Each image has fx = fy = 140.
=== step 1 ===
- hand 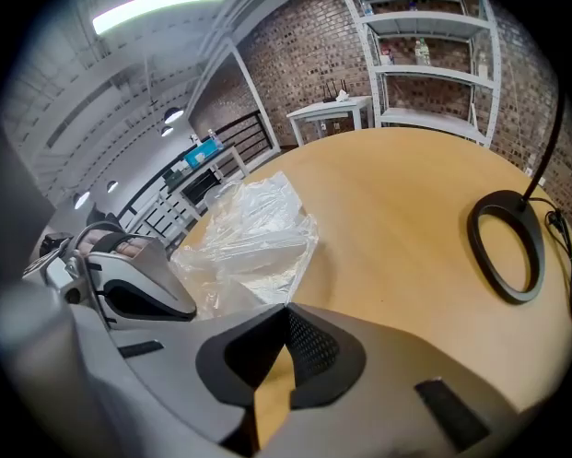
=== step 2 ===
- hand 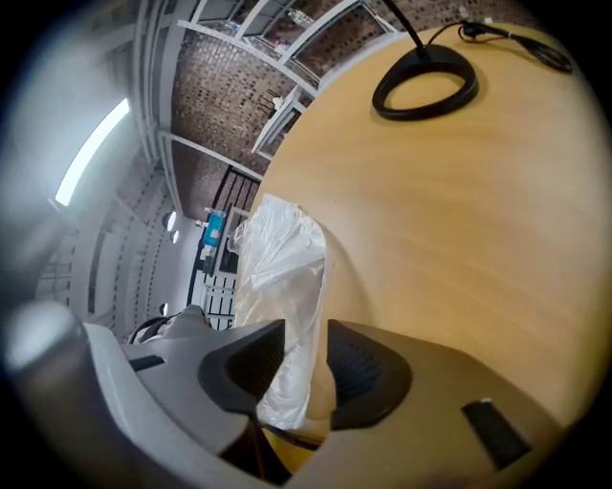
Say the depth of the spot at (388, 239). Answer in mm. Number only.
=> 107
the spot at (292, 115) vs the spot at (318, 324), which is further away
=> spot at (292, 115)
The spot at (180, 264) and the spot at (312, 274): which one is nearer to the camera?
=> spot at (312, 274)
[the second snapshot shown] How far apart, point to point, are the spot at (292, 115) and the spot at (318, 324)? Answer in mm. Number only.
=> 1671
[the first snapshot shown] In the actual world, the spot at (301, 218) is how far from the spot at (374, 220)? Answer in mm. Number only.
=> 97
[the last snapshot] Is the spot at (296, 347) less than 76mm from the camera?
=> nope
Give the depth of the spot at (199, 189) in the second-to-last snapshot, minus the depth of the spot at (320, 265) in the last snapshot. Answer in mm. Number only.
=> 2116
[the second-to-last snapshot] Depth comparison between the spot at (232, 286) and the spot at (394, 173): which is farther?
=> spot at (394, 173)
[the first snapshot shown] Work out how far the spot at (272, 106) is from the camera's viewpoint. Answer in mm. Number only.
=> 2138
